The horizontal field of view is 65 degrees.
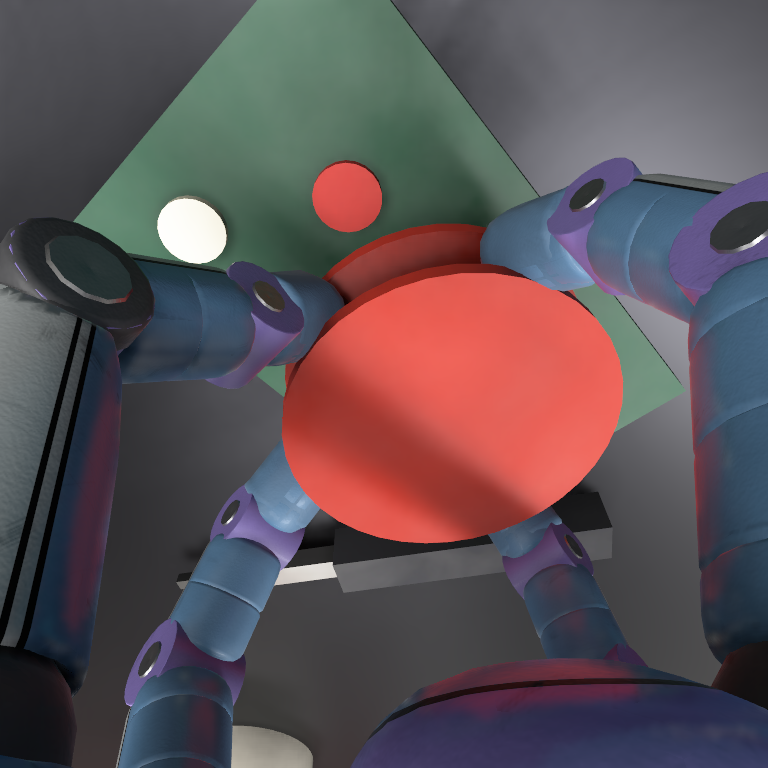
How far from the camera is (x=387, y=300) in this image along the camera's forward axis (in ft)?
0.441

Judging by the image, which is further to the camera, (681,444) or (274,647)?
(274,647)

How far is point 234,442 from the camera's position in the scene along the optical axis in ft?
0.882

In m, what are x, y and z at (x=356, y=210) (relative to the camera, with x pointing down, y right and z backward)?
(-0.055, -0.009, -0.192)

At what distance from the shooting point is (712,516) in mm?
63

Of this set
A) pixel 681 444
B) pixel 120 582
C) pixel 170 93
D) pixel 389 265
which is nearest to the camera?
pixel 389 265

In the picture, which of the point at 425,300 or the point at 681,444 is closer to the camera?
the point at 425,300

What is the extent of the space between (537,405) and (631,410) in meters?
0.106

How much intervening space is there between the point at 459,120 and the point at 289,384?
9.6 cm

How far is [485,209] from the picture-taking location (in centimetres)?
19.5

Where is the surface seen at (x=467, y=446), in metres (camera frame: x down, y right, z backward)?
(0.017, 0.023, -0.163)

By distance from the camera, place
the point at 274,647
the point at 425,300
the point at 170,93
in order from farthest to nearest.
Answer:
the point at 274,647
the point at 170,93
the point at 425,300

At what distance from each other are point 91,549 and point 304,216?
150mm

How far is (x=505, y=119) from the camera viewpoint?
0.190 m

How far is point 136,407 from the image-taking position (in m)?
0.257

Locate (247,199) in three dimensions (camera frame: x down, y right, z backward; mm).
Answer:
(-59, -44, -192)

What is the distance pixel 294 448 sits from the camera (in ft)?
0.514

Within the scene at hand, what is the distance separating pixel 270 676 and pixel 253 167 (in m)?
0.326

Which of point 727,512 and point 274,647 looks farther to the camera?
point 274,647

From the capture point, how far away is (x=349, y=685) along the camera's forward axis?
1.292 feet

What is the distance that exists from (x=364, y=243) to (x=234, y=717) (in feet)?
1.204

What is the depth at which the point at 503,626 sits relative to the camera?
1.164 ft

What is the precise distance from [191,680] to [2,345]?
3.97 inches
